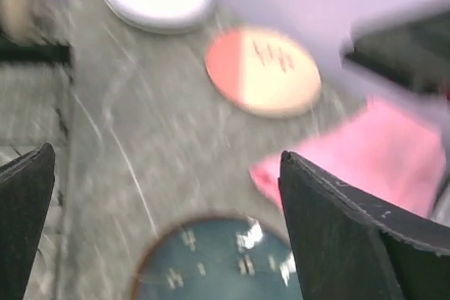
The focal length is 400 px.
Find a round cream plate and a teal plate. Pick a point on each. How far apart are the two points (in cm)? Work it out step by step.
Round cream plate: pixel (259, 69), depth ≈ 71.9 cm
Teal plate: pixel (216, 286), depth ≈ 46.2 cm
Gap in the image plane ≈ 29.4 cm
Depth gap = 71.9 − 46.2 = 25.7 cm
Straight-line distance = √(gap in the image plane² + depth gap²) = √(29.4² + 25.7²) = 39.0 cm
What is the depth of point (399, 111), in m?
0.659
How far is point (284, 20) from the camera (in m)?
0.788
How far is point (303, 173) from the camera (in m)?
0.120
